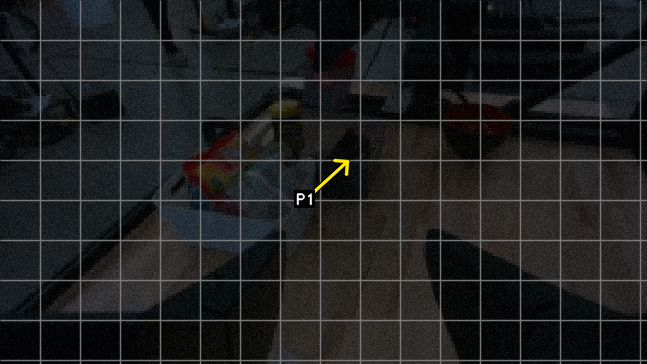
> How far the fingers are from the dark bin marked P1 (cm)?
approximately 36.3 cm
